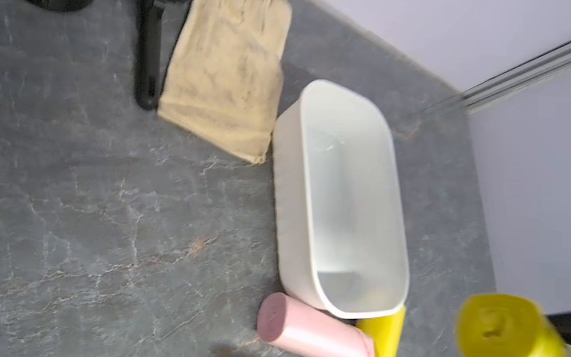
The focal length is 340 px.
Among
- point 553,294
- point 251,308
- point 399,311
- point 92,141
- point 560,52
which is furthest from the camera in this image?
point 560,52

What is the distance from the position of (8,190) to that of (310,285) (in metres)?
0.27

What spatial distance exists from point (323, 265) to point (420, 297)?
8.82 inches

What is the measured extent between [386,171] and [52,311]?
1.316 ft

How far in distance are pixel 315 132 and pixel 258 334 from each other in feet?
0.85

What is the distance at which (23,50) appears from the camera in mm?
255

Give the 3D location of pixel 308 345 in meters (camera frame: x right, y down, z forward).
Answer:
(0.022, 0.154, 0.326)

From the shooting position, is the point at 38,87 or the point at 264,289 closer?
the point at 38,87

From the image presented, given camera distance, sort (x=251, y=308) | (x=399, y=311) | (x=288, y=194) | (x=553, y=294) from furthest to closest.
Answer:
(x=553, y=294)
(x=399, y=311)
(x=288, y=194)
(x=251, y=308)

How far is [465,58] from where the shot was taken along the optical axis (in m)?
0.80

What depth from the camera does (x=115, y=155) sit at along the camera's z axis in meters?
0.28

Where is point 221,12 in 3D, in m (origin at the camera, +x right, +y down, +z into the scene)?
(-0.077, -0.178, 0.407)

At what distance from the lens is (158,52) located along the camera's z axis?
12.91 inches

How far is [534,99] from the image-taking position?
2.694ft

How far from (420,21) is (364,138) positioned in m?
0.31

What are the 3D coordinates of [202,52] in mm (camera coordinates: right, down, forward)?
(-93, -127, 376)

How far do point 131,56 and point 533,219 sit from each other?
0.80 m

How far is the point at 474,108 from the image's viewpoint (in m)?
0.89

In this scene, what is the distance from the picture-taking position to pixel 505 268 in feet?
2.54

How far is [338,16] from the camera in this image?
0.64 metres

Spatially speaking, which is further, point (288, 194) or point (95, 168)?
point (288, 194)

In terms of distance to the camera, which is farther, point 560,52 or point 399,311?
point 560,52

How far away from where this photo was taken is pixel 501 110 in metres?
0.85
